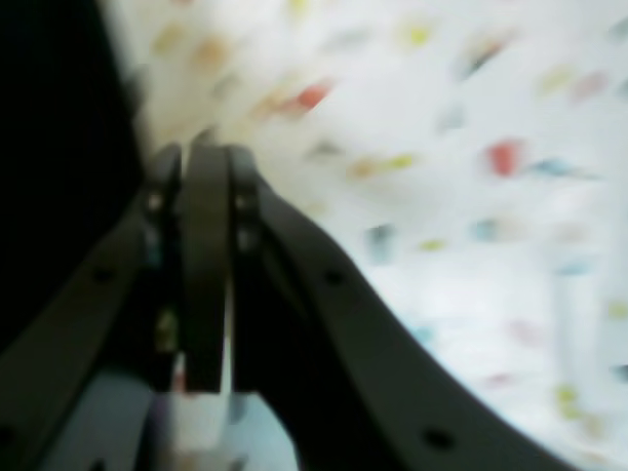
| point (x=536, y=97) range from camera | 19 centimeters |
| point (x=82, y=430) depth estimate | 6 centimeters |
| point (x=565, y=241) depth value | 20 centimeters |
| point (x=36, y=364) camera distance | 6 centimeters |
